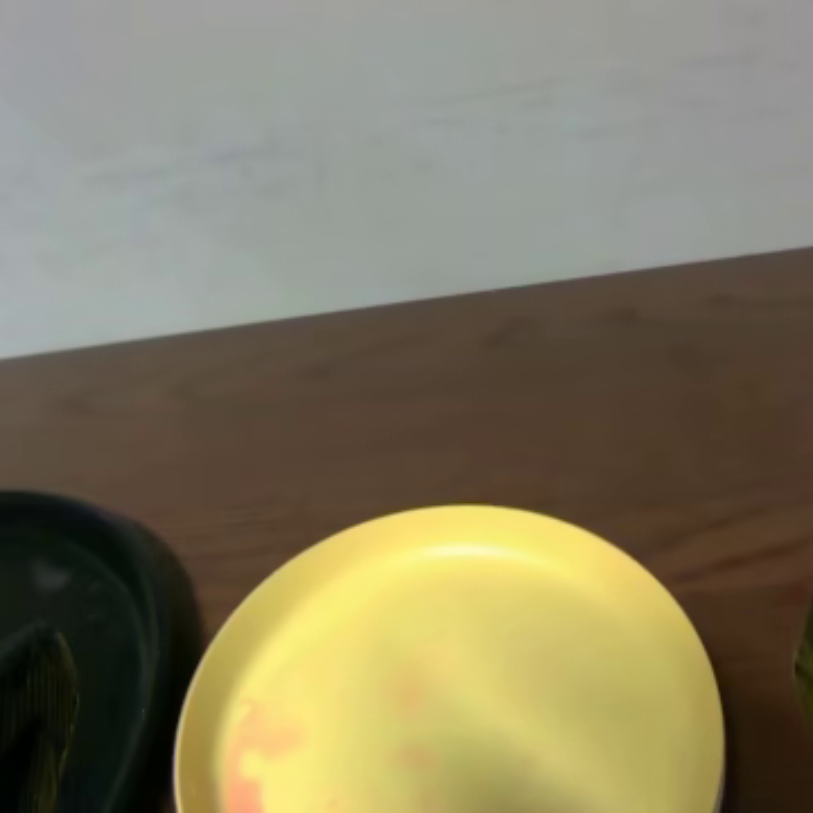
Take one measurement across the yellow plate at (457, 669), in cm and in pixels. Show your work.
Physical size ≈ 18.5 cm
Edges: (204, 659), (705, 659)
Apparent size = 705 - 204 = 501 px
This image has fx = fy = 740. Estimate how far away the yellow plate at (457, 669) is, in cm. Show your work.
Depth = focal length · physical size / apparent size = 740 · 18.5 / 501 = 27.3 cm
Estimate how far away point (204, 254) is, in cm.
60.4
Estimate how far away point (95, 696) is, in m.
0.310
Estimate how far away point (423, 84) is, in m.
0.534
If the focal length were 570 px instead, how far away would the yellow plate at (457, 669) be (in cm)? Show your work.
Depth = focal length · physical size / apparent size = 570 · 18.5 / 501 = 21.0 cm
